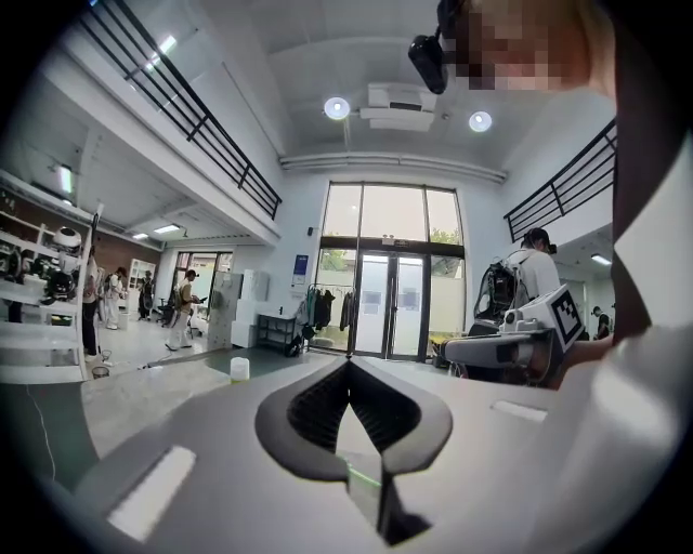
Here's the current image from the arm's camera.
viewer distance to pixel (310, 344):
355.5 centimeters.
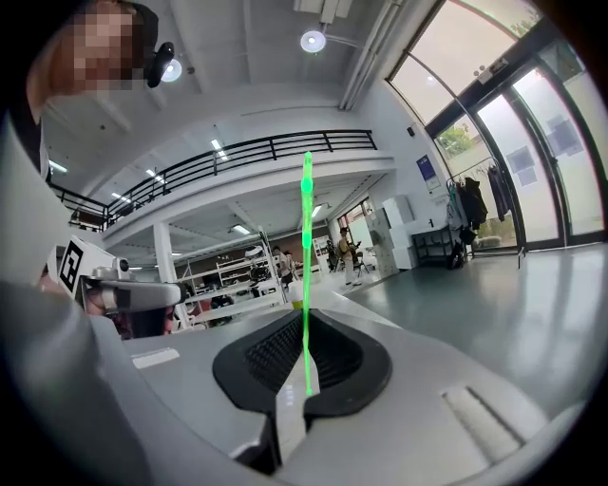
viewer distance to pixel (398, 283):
239.9 centimeters.
